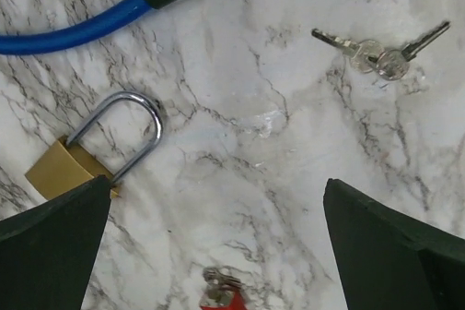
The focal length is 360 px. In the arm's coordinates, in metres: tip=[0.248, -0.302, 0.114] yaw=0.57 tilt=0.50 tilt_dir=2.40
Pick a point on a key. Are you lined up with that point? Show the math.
Key: at (363, 53)
Where the gripper would land: (242, 115)
Offset right in the image ~ 0.072 m
Offset up in the image ~ 0.042 m
Image right, in the arm's axes = (cos(yaw), sin(yaw)) = (cos(0.57), sin(0.57)) = (0.842, 0.540)
Image up, in the arm's axes = (-sin(yaw), cos(yaw)) = (-0.540, 0.842)
Move = offset right * image right + offset up * image up = 0.072 * (0.842, 0.540) + 0.042 * (-0.540, 0.842) = (0.038, 0.074) m
New position = tip + move = (0.248, -0.302) + (0.038, 0.074) = (0.286, -0.228) m
Distance to move = sqrt(0.038**2 + 0.074**2) = 0.083 m
Lined up (within 0.02 m)? 0.083 >= 0.02, so no
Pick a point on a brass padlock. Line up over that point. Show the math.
Brass padlock: at (66, 166)
Where the gripper would land: (242, 115)
Offset right in the image ~ -0.122 m
Offset up in the image ~ -0.036 m
Image right, in the arm's axes = (cos(yaw), sin(yaw)) = (cos(0.57), sin(0.57)) = (0.842, 0.540)
Image up, in the arm's axes = (-sin(yaw), cos(yaw)) = (-0.540, 0.842)
Move = offset right * image right + offset up * image up = -0.122 * (0.842, 0.540) + (-0.036) * (-0.540, 0.842) = (-0.083, -0.096) m
New position = tip + move = (0.248, -0.302) + (-0.083, -0.096) = (0.165, -0.398) m
Distance to move = sqrt((-0.083)**2 + (-0.096)**2) = 0.127 m
Lined up before the move (within 0.02 m)? 0.127 >= 0.02, so no
